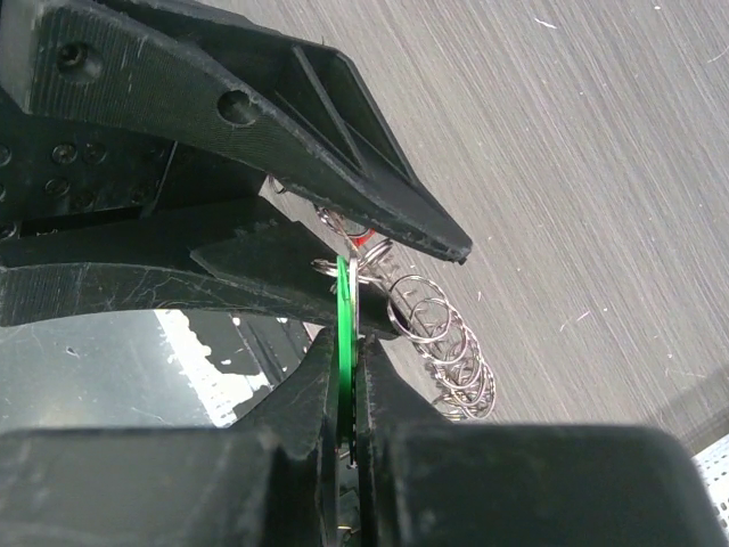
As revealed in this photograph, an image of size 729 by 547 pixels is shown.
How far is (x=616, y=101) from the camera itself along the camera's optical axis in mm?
527

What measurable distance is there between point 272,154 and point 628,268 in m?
0.508

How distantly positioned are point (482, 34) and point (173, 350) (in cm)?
46.1

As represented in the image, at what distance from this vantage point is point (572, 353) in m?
0.525

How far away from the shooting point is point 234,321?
19.98 inches

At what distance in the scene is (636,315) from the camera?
52.8cm

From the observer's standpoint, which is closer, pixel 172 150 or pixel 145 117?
pixel 145 117

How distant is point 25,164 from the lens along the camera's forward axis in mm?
112

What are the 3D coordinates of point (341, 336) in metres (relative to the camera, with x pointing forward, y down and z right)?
(0.118, 0.015, -0.006)

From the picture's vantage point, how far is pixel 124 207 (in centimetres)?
14.1

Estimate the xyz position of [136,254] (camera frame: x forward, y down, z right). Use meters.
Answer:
(0.133, -0.005, -0.062)

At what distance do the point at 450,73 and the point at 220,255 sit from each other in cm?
44.6

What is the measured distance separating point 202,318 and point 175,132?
0.421 meters

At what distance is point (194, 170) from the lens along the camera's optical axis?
0.152 metres

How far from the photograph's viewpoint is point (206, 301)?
0.148 metres

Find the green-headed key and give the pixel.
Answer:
[344, 301]

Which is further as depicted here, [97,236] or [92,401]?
[92,401]

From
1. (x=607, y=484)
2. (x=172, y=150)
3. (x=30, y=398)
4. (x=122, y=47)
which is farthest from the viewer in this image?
(x=30, y=398)
